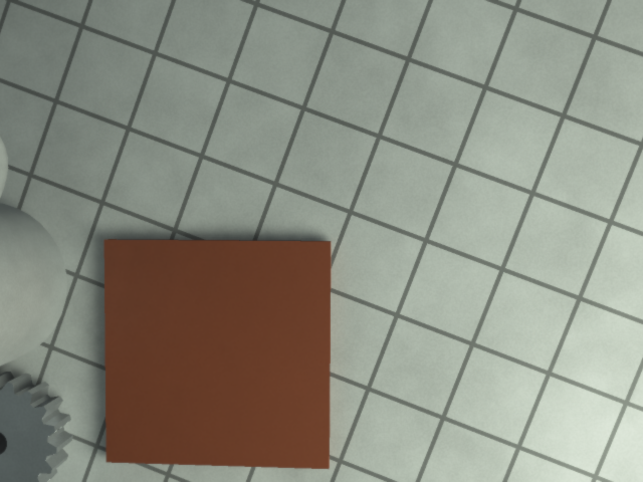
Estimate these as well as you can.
### How much distance separates the camera from the point at (218, 56)? Measure in millimeters. Just the number.
261

### I want to know how far the gear at (10, 416) is from the camera. Measure in millimeters. Just the number.
257

### What's the as-the-crow-flies distance from the gear at (10, 416) to the point at (627, 279)? Measure in millimeters. Just the number.
266

### Work out how far the point at (550, 333) is from the point at (218, 56). Measure in millimeters. Just the number.
184

